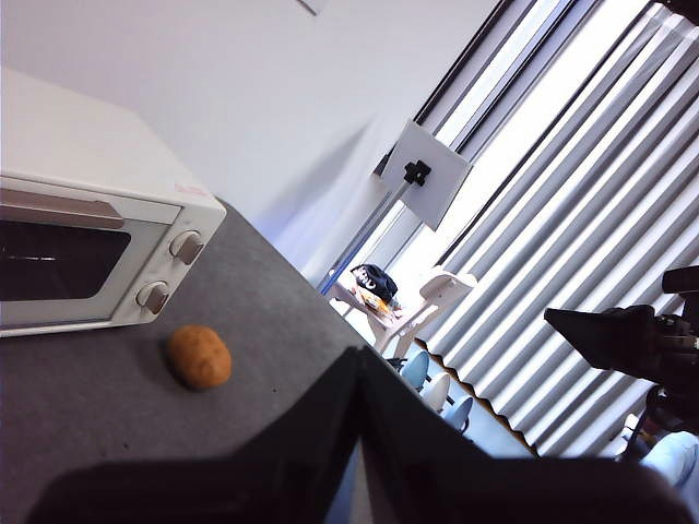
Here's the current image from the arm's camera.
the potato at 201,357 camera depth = 57.8 centimeters
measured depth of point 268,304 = 90.9 centimeters
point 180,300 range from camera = 74.7 centimeters
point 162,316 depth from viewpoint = 68.7 centimeters
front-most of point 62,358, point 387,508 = point 387,508
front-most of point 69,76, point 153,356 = point 153,356
